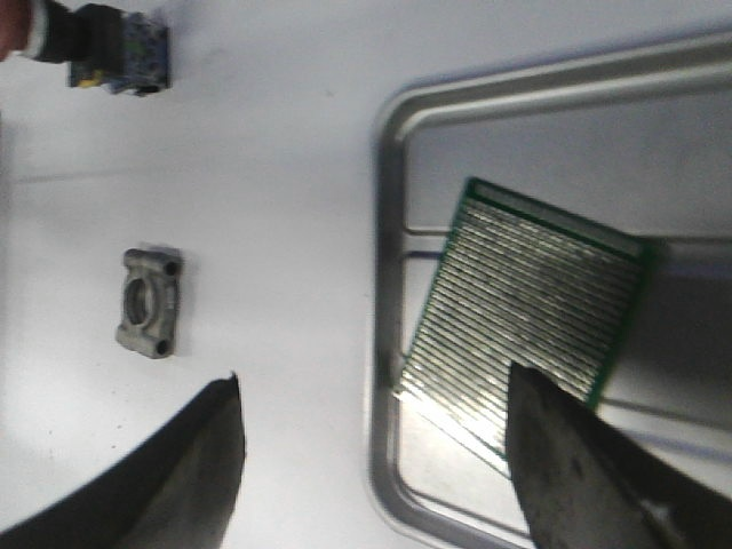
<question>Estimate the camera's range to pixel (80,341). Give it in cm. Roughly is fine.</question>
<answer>36 cm</answer>
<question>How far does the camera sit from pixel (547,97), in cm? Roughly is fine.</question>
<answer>17 cm</answer>
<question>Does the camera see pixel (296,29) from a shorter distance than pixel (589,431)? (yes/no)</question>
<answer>No</answer>
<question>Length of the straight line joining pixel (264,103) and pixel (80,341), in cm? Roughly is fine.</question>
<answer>21 cm</answer>
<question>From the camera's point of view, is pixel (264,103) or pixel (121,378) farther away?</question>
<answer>Pixel (121,378)</answer>
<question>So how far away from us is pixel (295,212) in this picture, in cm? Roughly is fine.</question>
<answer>24 cm</answer>
